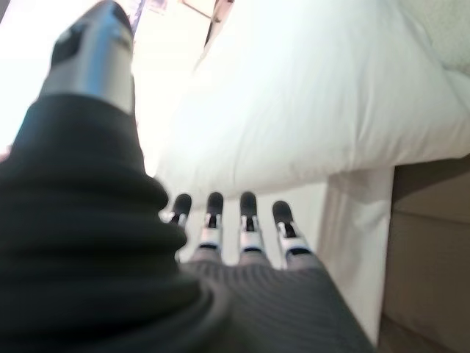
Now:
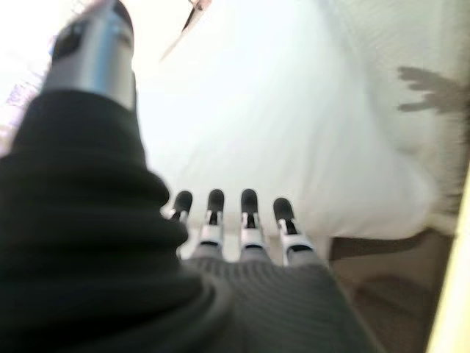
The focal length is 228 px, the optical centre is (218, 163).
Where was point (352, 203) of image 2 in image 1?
[408, 126]
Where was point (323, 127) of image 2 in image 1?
[364, 64]
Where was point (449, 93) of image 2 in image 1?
out of view
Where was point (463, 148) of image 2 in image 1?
out of view
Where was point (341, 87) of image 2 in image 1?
[375, 24]
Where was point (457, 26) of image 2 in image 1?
out of view
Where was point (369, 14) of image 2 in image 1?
out of view
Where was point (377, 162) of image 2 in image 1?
[427, 82]
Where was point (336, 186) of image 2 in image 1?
[389, 114]
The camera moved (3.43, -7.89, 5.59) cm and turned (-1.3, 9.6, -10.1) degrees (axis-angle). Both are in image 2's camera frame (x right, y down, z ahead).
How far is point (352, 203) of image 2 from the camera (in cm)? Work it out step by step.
Same point in image 1: (408, 126)
Lens distortion: too large to triangulate
Depth ≈ 35.3 cm
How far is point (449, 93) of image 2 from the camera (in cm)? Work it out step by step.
Same point in image 1: out of view, so can't triangulate
Depth ≈ 41.1 cm
